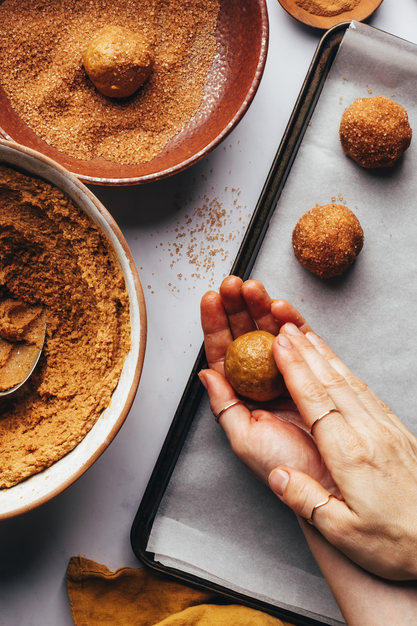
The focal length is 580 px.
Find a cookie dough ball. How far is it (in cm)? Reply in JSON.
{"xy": [327, 240], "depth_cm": 32.4}
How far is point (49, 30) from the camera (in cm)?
33.5
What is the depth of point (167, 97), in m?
0.345
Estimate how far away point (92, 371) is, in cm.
31.1
